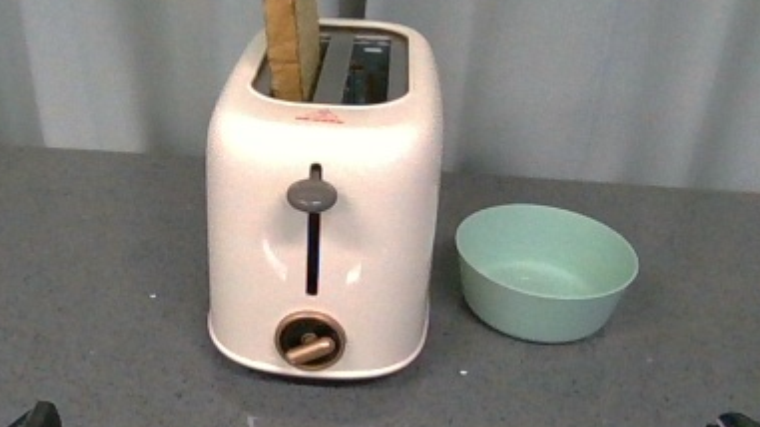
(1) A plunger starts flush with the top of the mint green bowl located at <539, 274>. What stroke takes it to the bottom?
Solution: roughly 4.2cm
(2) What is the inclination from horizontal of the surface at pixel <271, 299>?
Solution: roughly 89°
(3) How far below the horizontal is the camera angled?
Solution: roughly 27°
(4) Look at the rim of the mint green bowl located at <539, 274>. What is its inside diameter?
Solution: roughly 11.9cm
